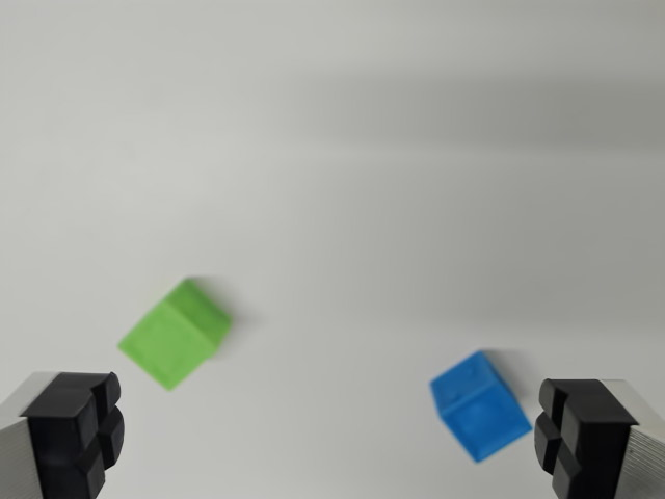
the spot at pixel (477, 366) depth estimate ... 43.5 cm
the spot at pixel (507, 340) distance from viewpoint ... 45.0 cm
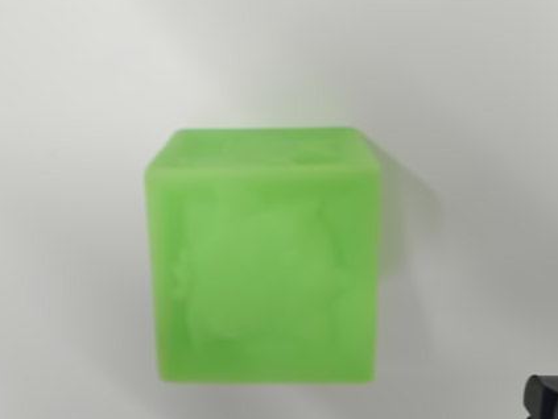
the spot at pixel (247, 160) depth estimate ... 16.0 cm
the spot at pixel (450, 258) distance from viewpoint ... 21.0 cm
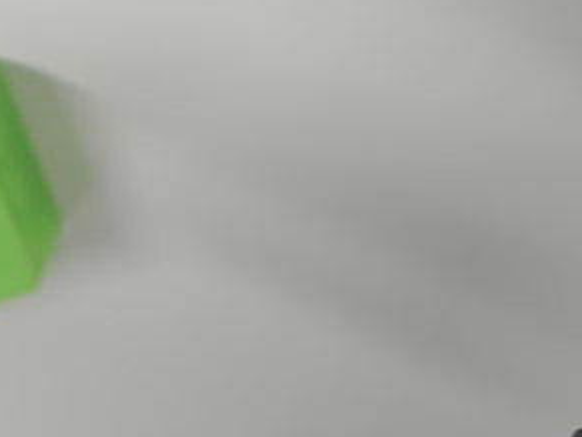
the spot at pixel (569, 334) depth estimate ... 32.6 cm
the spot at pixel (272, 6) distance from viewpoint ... 28.8 cm
